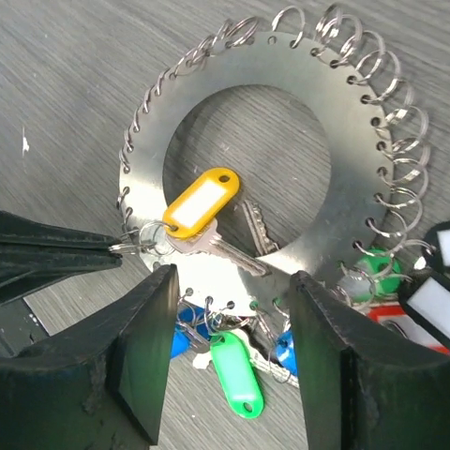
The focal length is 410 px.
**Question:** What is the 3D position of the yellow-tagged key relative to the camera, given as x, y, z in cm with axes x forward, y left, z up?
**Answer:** (20.8, 1.9, 1.5)

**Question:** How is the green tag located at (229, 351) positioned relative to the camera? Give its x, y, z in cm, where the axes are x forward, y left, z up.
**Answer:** (21.3, 0.6, -6.3)

